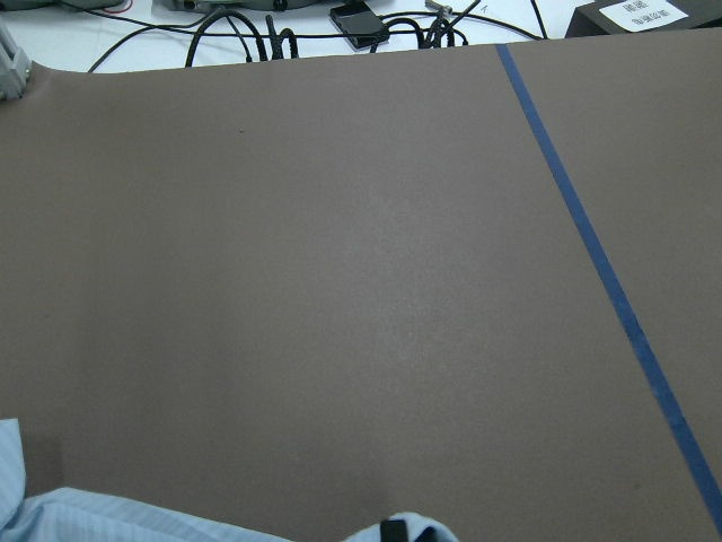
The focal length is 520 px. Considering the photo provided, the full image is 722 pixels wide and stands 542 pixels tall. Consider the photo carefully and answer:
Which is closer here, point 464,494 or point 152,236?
point 464,494

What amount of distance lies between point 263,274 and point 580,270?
19.0 centimetres

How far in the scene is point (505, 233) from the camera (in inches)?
12.98

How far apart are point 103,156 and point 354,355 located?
8.95 inches

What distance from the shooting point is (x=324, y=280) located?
0.31 meters

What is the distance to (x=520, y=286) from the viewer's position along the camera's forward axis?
0.31 m

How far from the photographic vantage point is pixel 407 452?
0.832 feet

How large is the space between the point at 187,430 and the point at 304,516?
2.79 inches

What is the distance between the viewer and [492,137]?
378 millimetres

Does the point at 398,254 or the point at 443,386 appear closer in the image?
the point at 443,386

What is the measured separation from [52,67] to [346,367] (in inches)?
20.85

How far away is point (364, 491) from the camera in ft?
0.80

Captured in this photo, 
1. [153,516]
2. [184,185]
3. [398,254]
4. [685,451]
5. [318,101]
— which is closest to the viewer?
[153,516]

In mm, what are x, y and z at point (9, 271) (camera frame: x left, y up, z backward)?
(208, -1, -306)

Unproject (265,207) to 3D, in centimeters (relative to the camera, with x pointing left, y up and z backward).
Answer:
(6.2, 4.0, -33.6)

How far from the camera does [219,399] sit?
26.6cm

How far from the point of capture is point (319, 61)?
422mm

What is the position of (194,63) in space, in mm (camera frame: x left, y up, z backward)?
(188, 230, -583)

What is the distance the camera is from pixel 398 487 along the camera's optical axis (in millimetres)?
245

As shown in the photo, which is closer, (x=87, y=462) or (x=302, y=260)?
(x=87, y=462)

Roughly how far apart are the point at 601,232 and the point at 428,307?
0.13 metres

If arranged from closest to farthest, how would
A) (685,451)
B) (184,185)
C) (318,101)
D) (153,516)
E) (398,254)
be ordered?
(153,516), (685,451), (398,254), (184,185), (318,101)

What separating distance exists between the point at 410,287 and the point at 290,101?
18.3 centimetres
